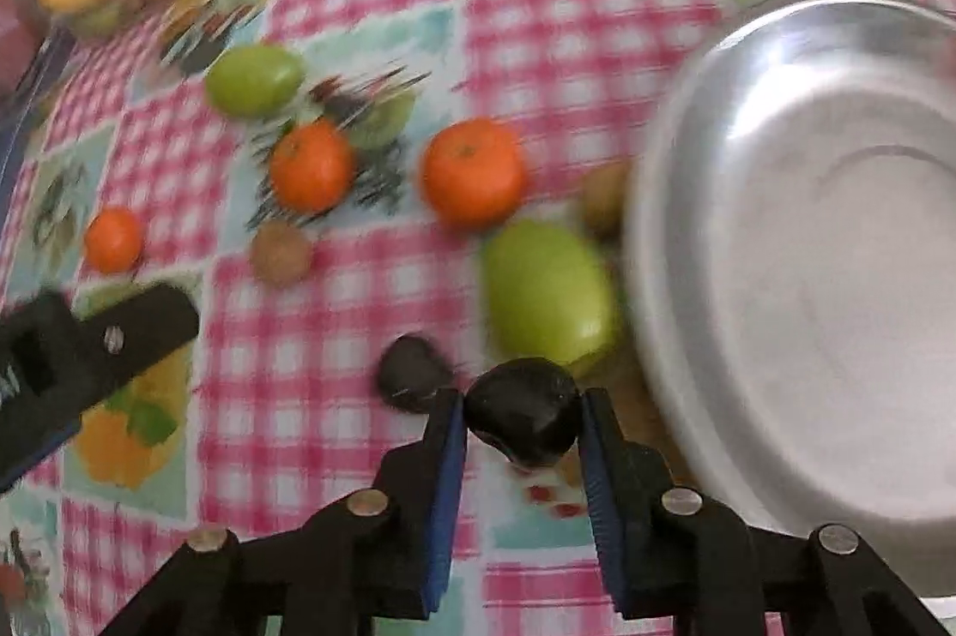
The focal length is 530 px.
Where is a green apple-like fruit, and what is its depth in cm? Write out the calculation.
Position in the image: (544, 281)
Edges: (483, 297), (615, 297)
Size in pixels = 615 - 483 = 132 px
Physical size ≈ 3.8 cm
Distance from the camera = focal length × physical size / size in pixels = 530 × 3.8 / 132 = 15.3 cm
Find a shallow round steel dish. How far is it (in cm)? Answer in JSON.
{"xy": [883, 262], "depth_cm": 15.9}
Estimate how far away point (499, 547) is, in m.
0.153
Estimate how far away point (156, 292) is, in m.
0.116
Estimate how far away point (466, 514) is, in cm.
15.9
